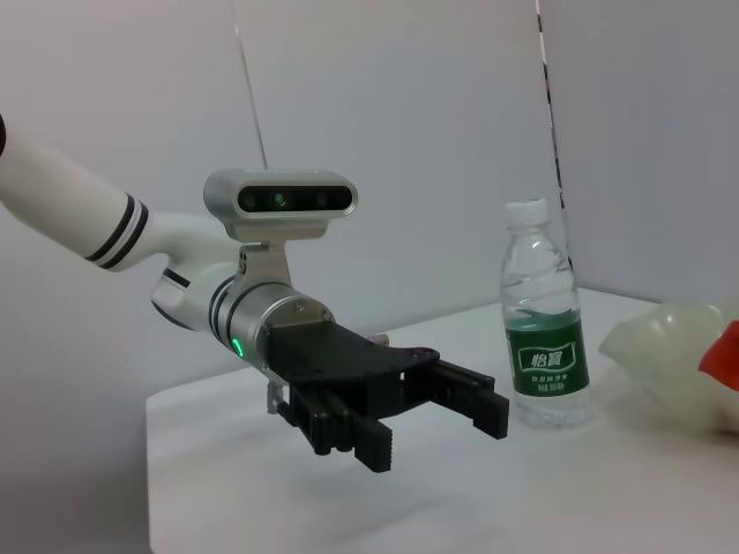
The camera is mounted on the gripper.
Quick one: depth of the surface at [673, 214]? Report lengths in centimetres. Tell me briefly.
The z-distance from the camera to the surface at [673, 214] is 78.9 cm.
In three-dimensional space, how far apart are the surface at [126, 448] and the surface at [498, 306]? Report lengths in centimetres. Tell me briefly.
The surface at [498, 306] lies at a distance from the surface at [126, 448] of about 51.3 cm.
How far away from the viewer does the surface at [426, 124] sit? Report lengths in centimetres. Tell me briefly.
The camera sees the surface at [426, 124] at a depth of 92.4 cm.
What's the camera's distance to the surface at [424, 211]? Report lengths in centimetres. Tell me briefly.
The surface at [424, 211] has a depth from the camera of 94.0 cm.
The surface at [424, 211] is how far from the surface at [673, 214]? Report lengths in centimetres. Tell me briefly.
As the crow flies, the surface at [673, 214] to the surface at [424, 211] is 30.8 cm.
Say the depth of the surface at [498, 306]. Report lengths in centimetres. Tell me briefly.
The estimated depth of the surface at [498, 306] from the camera is 96.7 cm.
